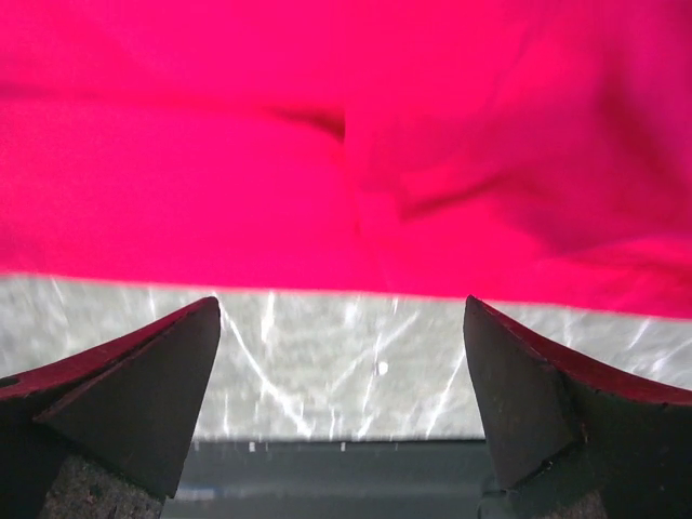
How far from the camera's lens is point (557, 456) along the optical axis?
3.14 inches

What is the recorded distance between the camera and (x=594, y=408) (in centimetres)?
6.7

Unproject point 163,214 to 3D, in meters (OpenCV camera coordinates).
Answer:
(-0.109, -0.024, 0.242)

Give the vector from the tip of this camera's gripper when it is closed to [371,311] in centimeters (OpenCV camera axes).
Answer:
(1.6, 1.5, 11.3)

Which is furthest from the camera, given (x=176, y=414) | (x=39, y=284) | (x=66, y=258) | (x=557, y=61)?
(x=39, y=284)

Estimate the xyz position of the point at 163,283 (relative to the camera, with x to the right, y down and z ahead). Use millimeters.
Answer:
(-123, 17, 272)

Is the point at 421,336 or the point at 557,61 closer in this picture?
the point at 557,61

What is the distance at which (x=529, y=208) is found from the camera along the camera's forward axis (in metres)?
0.206

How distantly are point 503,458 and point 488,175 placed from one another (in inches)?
5.16

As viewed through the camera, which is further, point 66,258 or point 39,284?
point 39,284

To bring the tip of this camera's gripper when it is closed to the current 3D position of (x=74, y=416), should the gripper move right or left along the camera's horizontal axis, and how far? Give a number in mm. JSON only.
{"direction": "left", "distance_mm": 44}

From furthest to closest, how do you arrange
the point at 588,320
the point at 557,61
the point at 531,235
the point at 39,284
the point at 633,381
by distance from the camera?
the point at 39,284, the point at 588,320, the point at 531,235, the point at 557,61, the point at 633,381

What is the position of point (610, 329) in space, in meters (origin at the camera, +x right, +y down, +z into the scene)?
(0.148, 0.042, 0.244)

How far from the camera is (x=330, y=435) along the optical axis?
1.080 ft

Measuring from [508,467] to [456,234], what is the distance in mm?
134

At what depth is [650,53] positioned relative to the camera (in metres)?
0.165

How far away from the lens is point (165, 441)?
10.9 centimetres

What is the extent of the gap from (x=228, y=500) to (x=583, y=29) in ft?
1.445

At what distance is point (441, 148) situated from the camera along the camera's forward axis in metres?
0.197

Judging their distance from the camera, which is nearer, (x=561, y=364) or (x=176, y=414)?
(x=561, y=364)

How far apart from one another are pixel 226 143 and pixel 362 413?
0.688 ft

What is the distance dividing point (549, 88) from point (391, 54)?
0.068 metres

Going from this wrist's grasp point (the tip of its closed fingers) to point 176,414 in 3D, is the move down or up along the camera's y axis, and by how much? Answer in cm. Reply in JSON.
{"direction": "down", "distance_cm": 2.4}

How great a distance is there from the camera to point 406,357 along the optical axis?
27.7 cm

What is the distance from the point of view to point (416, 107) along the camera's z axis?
0.190m

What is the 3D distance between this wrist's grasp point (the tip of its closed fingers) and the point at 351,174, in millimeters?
87
